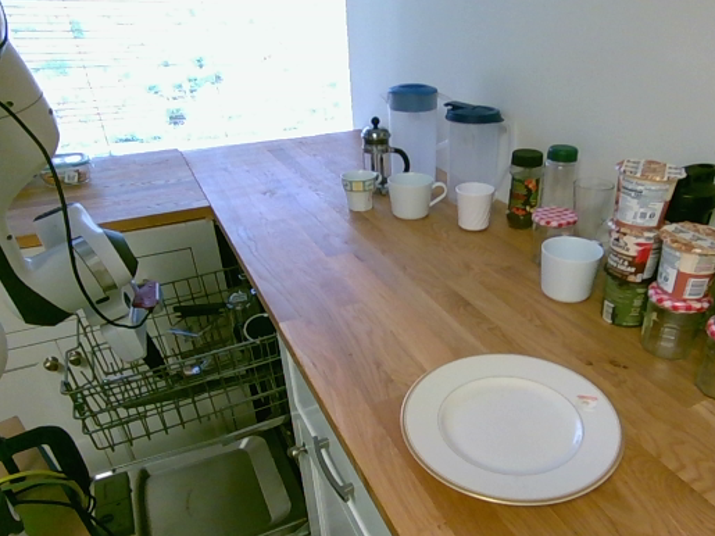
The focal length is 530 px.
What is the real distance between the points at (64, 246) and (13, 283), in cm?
8.4
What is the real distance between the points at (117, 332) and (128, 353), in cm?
4.1
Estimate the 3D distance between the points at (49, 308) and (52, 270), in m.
0.06
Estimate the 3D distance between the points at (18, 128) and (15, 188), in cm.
7.6
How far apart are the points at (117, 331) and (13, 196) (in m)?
0.28
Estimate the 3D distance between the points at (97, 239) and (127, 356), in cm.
20.9
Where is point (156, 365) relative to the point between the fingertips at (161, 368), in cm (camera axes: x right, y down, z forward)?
-0.1, -0.7, -2.0
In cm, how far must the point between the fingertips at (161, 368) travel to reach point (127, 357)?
14.5
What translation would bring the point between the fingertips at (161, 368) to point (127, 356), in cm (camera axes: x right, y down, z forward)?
1.2, -3.2, -14.3
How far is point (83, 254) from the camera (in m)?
0.79
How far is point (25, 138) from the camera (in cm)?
62.3
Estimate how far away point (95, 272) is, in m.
0.79
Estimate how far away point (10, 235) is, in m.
0.68
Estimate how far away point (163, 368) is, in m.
1.04
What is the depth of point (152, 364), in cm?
102.3
